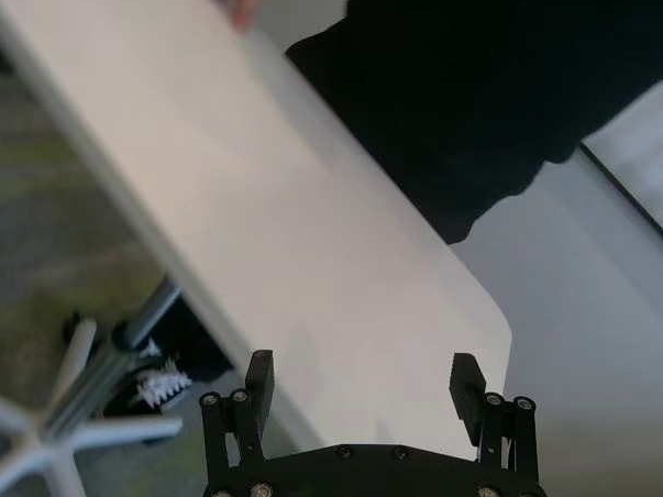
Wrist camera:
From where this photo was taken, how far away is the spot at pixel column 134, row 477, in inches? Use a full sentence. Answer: The z-distance from the camera to the spot at pixel column 134, row 477 is 34.4 in.
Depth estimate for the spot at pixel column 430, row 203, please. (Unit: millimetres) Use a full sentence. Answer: Along the camera's viewing axis, the spot at pixel column 430, row 203 is 598 mm out.
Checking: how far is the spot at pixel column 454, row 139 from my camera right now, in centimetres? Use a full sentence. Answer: The spot at pixel column 454, row 139 lies at roughly 52.7 cm from the camera.
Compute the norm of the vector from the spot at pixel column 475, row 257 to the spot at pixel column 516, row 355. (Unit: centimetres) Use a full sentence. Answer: Taking depth into account, the spot at pixel column 475, row 257 and the spot at pixel column 516, row 355 are 32.4 cm apart.
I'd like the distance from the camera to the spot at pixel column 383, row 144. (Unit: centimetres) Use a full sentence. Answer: Looking through the camera, the spot at pixel column 383, row 144 is about 56.8 cm away.
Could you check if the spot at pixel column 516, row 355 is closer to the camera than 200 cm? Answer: yes
